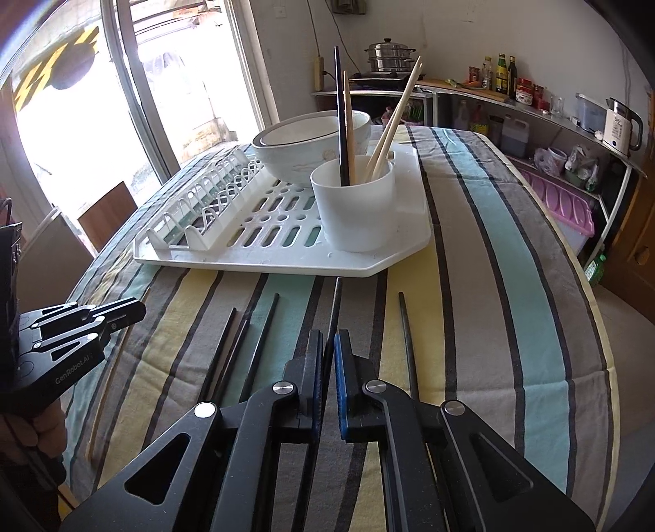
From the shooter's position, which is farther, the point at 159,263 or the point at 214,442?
the point at 159,263

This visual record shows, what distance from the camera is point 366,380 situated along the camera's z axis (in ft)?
0.279

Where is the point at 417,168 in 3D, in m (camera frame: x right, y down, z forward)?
(0.119, -0.137, 0.289)

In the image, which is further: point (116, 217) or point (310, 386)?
point (116, 217)

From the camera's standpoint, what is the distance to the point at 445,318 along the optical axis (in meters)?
0.167

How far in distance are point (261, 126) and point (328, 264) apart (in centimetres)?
142.5

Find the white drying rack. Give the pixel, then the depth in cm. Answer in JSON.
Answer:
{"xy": [287, 262], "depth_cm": 21.6}

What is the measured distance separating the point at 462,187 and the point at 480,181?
0.039 m

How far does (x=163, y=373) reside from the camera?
170 millimetres

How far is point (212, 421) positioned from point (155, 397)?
0.502ft

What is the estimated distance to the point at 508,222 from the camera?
221mm

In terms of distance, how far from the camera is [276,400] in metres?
0.071

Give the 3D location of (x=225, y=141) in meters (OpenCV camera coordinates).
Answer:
(-1.485, -1.976, 3.154)

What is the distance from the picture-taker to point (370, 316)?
0.180 meters

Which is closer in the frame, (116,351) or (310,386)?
(310,386)

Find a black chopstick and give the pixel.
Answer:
(337,301)

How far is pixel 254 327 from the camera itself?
0.190 meters

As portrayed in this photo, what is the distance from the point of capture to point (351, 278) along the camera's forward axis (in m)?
0.207

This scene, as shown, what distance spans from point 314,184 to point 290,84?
4.557 ft
